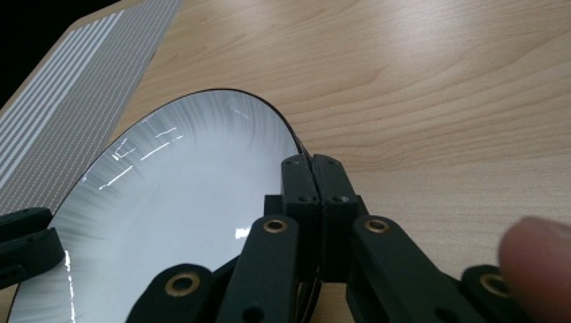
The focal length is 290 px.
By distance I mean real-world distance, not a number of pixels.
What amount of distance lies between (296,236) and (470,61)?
0.181 meters

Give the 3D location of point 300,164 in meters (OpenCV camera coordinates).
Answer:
(0.006, 0.001, 0.103)

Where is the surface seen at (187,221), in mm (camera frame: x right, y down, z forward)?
(-61, 38, 183)

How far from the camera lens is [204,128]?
0.193 m

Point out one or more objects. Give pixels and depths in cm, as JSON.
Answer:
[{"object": "plate", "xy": [175, 202], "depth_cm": 19.1}]

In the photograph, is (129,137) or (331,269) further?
(129,137)

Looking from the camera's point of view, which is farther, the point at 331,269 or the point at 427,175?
the point at 427,175

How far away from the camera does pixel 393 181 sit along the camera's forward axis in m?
0.161

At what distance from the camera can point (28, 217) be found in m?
0.175

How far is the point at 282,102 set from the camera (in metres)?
0.228

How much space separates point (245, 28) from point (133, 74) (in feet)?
0.507

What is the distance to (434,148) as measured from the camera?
162 mm

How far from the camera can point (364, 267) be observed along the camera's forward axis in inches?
2.59

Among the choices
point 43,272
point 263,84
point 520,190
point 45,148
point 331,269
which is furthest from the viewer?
point 45,148

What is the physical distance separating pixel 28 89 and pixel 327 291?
1.932ft

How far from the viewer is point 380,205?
157mm

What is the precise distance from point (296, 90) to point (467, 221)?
14.6 cm

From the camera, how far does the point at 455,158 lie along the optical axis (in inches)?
6.08
